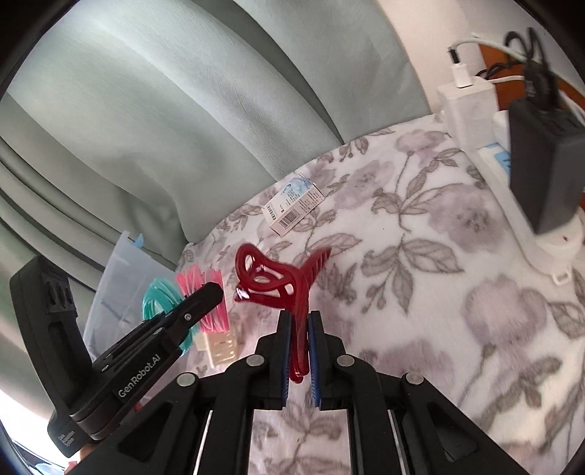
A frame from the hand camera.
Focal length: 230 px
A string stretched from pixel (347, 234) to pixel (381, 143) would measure 13.3 centimeters.
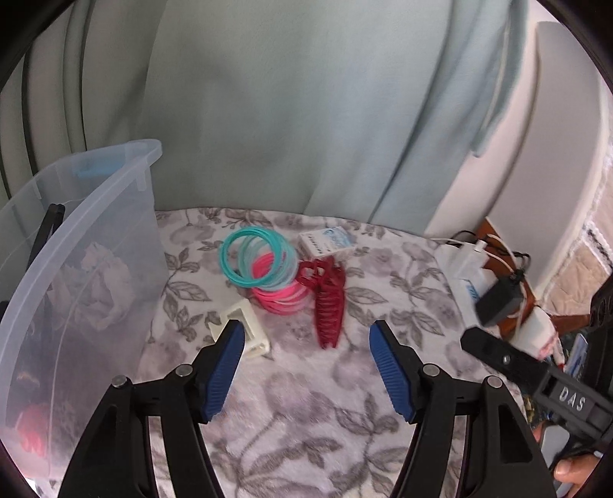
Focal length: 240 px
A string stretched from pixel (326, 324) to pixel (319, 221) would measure 17.4 centimeters.
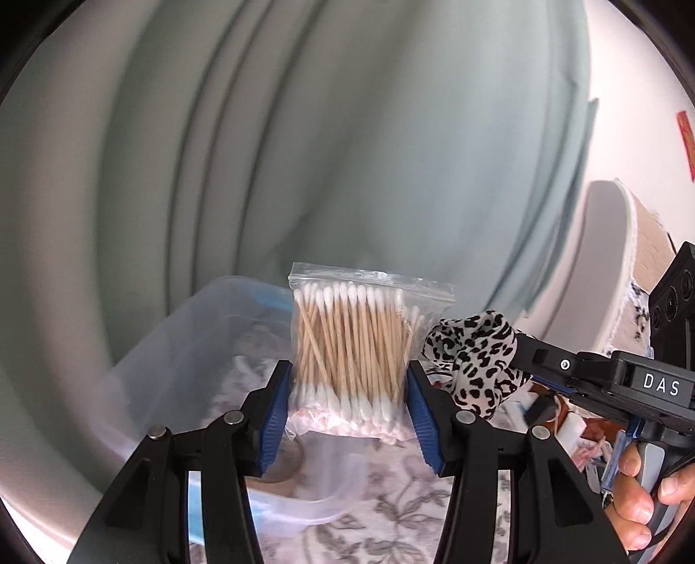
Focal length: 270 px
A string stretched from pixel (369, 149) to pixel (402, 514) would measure 51.1 centimeters.
